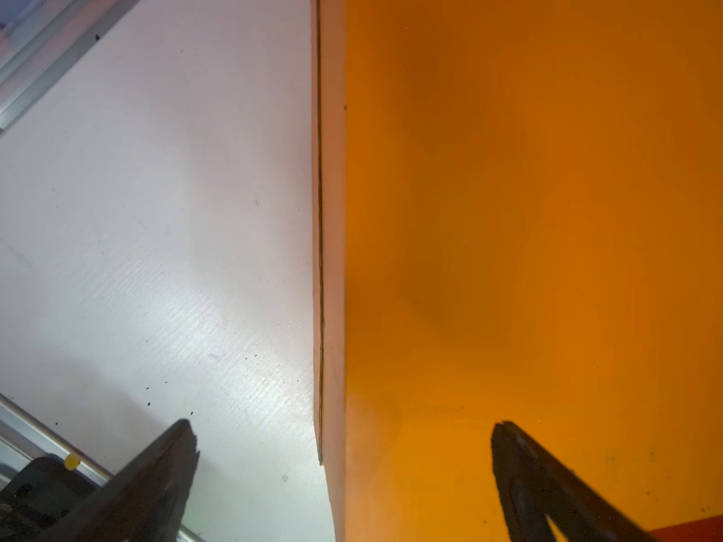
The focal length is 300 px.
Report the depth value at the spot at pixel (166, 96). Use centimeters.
That's 19 cm.
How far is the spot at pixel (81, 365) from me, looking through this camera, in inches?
It's about 8 in away.
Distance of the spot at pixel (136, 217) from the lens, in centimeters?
Close to 19 cm.
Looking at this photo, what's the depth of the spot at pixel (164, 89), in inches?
I'd say 7 in.
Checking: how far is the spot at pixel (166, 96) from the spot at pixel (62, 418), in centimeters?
Straight line: 21 cm.
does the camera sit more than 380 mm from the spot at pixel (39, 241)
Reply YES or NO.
NO.
